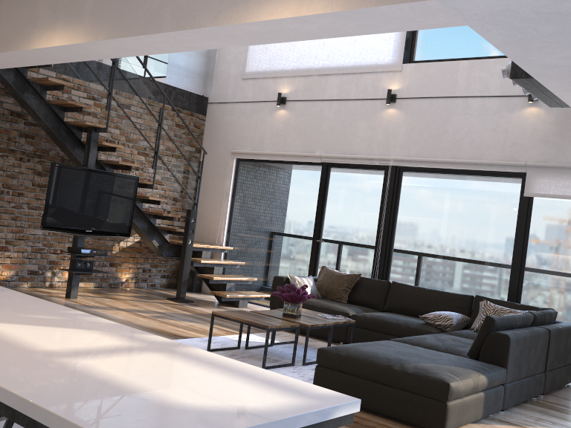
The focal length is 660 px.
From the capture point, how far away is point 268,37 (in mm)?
3764

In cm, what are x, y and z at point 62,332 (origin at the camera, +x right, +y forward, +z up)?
(-77, 226, -41)

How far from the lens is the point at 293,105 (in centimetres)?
907

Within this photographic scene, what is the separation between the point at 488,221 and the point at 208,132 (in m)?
4.53

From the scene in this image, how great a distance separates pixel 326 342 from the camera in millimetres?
6931

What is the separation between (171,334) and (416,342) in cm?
230

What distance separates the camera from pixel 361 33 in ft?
11.4

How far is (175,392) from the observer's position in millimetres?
1701

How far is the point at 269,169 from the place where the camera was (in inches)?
367

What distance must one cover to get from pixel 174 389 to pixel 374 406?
2.85 m

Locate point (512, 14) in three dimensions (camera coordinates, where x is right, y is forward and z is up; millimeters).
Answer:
(838, 2451, 737)

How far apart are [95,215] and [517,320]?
469 cm

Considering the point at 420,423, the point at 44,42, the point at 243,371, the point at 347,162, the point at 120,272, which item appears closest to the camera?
the point at 243,371

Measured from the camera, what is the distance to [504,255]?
23.7 feet

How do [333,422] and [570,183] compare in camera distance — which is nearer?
[333,422]

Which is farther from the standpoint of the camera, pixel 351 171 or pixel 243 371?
pixel 351 171

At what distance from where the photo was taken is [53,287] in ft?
27.1

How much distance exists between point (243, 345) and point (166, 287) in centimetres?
390

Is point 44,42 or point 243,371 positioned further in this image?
point 44,42

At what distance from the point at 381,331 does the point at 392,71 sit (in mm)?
3350

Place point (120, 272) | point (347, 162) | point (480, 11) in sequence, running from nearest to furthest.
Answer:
point (480, 11)
point (347, 162)
point (120, 272)

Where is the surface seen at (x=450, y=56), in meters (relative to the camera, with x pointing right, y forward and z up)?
(1.94, 7.79, 1.85)

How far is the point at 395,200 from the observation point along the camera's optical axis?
8.05m
